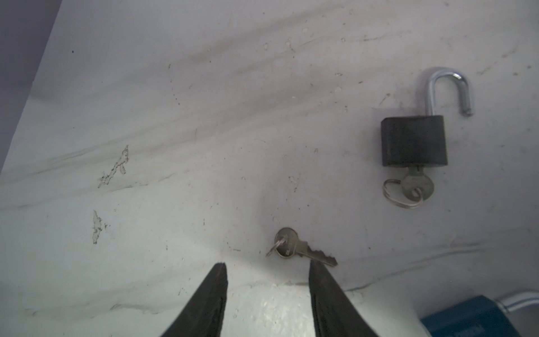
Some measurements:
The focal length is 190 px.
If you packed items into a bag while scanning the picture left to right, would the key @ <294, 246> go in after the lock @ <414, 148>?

no

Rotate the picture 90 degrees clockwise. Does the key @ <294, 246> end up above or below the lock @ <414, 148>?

above

